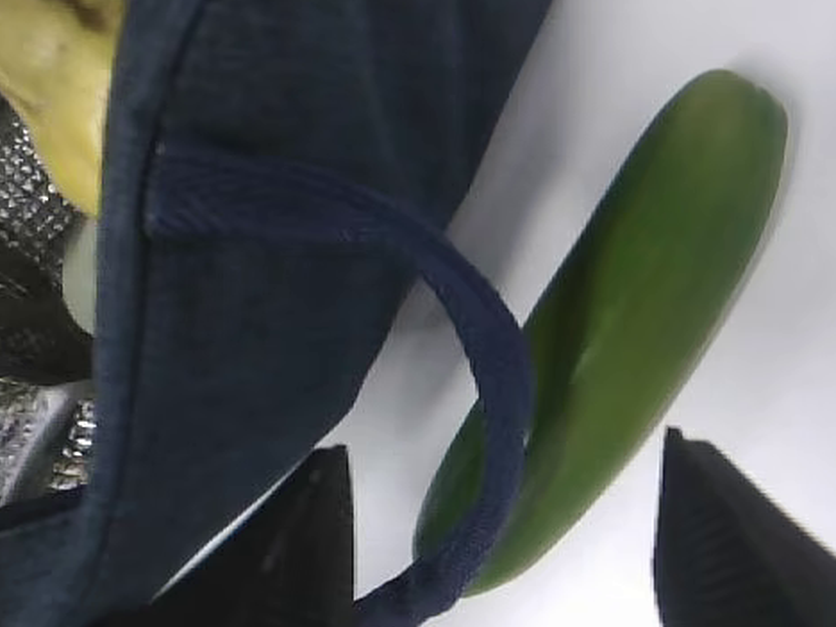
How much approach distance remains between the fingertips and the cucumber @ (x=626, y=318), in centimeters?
11.6

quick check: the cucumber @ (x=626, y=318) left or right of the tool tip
right

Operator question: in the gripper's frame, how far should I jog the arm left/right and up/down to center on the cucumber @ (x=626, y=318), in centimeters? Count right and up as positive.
3.5, -2.4

